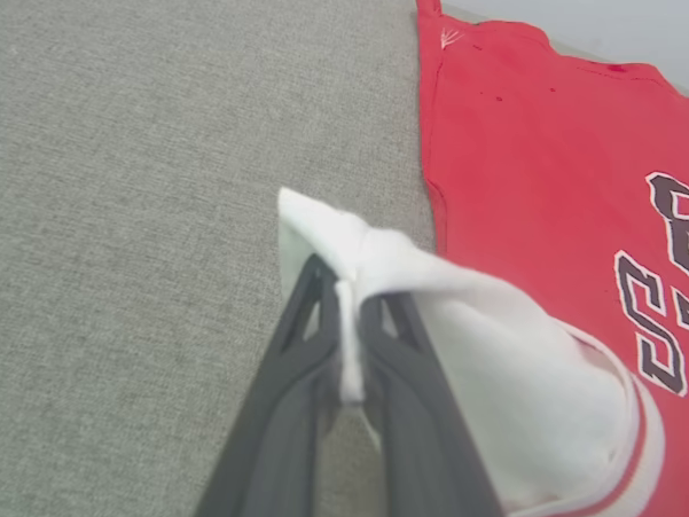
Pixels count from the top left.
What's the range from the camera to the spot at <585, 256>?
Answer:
0.266 m
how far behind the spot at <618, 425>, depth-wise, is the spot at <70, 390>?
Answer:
0.055 m
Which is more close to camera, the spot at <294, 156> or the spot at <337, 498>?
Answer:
The spot at <337, 498>
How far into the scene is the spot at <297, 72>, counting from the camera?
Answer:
0.305 m
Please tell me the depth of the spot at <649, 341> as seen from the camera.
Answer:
0.241 m
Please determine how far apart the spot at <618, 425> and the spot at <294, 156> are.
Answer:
0.180 m
